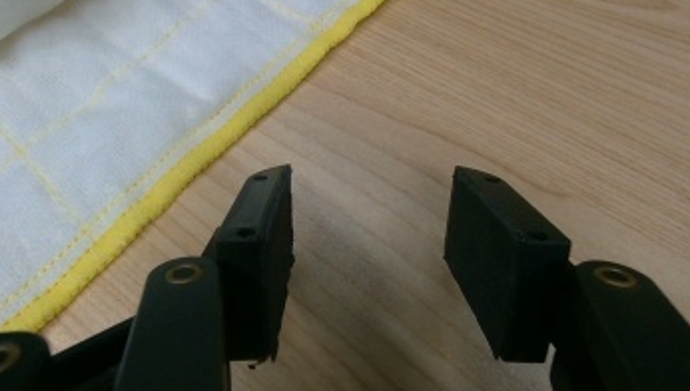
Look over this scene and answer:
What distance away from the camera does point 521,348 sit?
0.075m

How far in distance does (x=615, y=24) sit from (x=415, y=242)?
4.38 inches

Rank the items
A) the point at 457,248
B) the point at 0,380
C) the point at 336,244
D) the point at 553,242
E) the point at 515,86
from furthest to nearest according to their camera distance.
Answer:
the point at 515,86 → the point at 336,244 → the point at 457,248 → the point at 553,242 → the point at 0,380

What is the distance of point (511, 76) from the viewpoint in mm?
143

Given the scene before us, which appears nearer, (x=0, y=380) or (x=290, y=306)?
(x=0, y=380)

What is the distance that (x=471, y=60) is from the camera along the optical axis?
0.145 metres

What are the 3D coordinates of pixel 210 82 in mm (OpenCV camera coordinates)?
(-44, -37, 138)

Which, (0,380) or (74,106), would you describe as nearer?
(0,380)

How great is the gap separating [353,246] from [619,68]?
4.25 inches

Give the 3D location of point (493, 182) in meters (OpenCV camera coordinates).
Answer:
(0.030, -0.003, 0.089)

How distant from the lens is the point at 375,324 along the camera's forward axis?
108 mm

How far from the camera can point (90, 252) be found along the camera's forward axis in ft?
0.370

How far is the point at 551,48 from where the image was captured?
0.486 ft

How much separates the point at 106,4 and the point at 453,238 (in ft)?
0.488

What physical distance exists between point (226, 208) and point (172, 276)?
0.183ft

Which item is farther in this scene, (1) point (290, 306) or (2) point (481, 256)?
(1) point (290, 306)

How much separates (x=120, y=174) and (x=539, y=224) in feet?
0.360

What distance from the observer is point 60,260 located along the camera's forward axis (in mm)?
112

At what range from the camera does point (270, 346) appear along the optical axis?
0.238 feet

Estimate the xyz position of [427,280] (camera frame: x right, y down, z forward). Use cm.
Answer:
(2.1, 2.2, 11.3)

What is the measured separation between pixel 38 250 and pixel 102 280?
0.020 m

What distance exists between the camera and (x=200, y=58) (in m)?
0.143

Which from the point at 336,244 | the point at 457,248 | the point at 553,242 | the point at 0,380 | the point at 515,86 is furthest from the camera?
the point at 515,86
